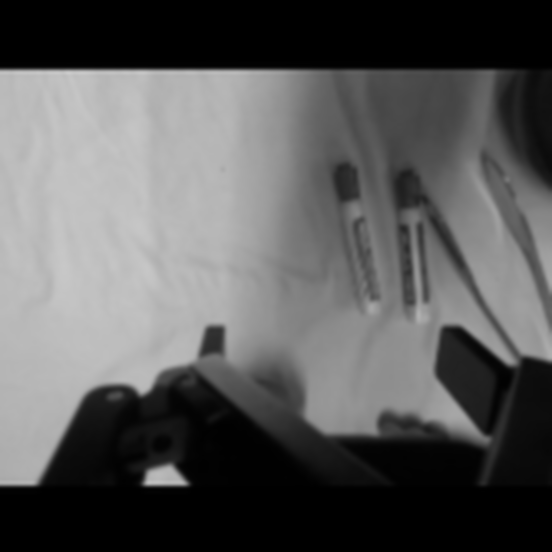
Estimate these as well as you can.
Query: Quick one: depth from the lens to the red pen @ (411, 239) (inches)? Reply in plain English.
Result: 12.4 inches.
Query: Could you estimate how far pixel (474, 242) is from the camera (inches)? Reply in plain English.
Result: 12.4 inches, roughly.
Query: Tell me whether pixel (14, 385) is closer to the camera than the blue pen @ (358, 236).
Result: no
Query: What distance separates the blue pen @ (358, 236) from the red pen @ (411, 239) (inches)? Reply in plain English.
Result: Roughly 1.6 inches.
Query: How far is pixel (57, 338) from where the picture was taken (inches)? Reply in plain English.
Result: That's 14.5 inches.
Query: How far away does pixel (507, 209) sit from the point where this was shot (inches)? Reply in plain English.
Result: It's about 12.2 inches away.
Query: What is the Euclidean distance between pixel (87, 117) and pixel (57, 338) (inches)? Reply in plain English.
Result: Around 8.0 inches.
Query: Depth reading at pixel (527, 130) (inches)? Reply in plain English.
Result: Close to 11.6 inches.
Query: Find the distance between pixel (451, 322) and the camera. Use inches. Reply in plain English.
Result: About 13.0 inches.
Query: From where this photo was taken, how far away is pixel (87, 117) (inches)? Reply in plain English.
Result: Close to 12.8 inches.
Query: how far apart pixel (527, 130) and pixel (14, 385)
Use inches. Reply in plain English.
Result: Somewhere around 19.4 inches.
